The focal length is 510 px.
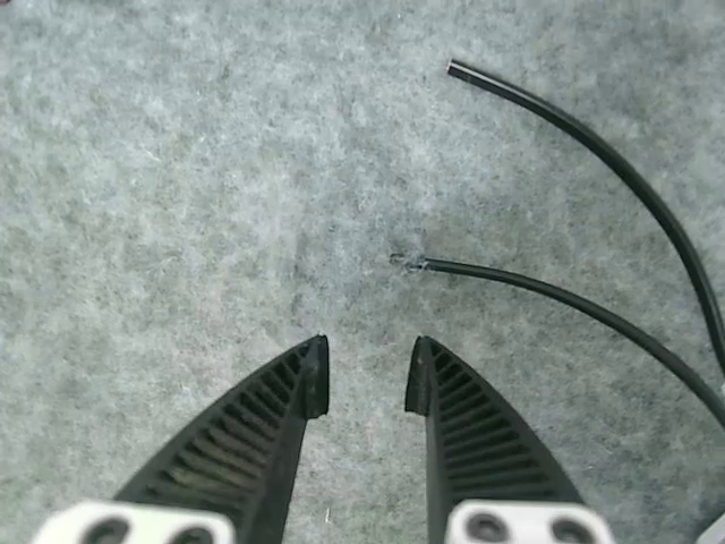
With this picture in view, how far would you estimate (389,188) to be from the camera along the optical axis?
158 millimetres

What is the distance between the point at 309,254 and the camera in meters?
0.160

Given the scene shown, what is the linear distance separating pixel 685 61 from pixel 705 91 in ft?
0.035

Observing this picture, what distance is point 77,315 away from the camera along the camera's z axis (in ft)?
0.535

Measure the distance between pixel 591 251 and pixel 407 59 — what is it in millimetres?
81

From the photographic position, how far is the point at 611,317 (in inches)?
6.19

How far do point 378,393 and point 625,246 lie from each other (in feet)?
0.288

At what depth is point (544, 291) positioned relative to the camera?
0.518ft

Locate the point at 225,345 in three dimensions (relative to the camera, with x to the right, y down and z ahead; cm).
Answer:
(-4.1, 2.5, 16.2)

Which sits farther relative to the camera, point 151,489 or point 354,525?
point 354,525

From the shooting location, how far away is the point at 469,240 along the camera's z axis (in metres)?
0.158

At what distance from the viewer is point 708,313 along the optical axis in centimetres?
15.7

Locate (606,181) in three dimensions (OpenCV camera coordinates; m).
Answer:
(0.075, -0.026, 0.156)

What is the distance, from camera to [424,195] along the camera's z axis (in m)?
0.158

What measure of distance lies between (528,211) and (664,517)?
0.344 feet

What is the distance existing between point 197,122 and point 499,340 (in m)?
0.115

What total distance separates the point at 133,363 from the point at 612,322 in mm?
149

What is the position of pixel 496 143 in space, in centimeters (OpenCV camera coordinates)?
(4.2, -3.8, 15.6)

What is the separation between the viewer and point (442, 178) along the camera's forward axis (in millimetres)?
158
